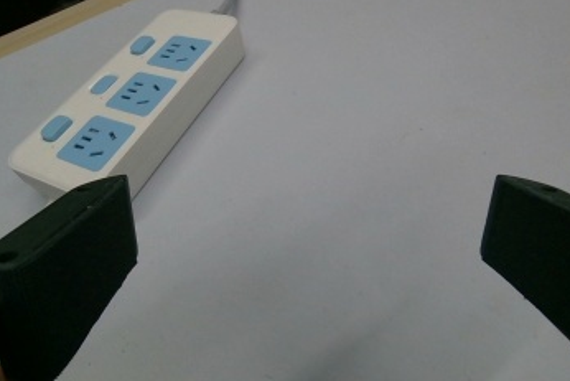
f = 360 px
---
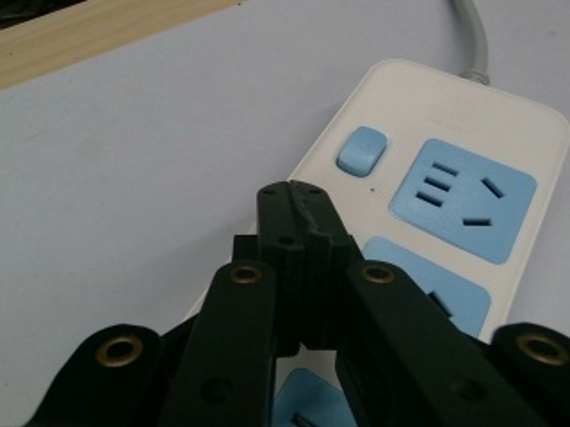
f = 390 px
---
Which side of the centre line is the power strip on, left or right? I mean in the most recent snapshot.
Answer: Right.
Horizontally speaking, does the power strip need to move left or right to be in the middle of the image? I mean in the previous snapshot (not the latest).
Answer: Right.
